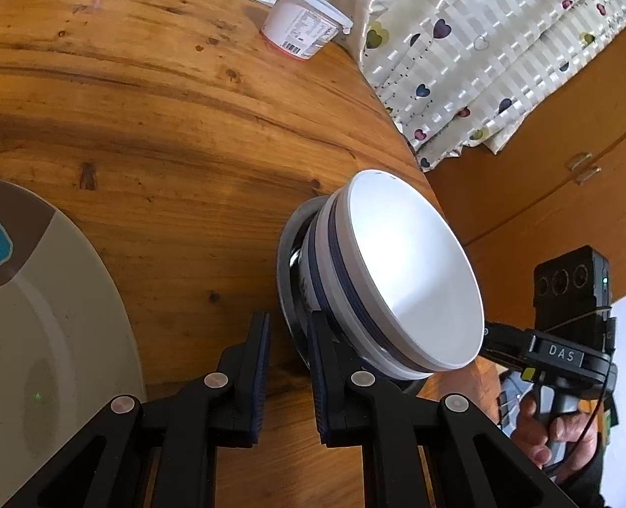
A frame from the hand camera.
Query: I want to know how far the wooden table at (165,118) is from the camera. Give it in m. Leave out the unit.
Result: 0.177
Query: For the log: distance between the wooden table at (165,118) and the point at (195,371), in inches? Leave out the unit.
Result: 6.4
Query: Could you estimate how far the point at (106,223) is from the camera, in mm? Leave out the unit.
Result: 126
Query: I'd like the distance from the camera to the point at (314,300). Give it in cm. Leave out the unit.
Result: 12.7
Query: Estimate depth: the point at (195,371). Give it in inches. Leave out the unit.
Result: 5.0
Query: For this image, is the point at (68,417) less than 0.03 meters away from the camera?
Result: Nope
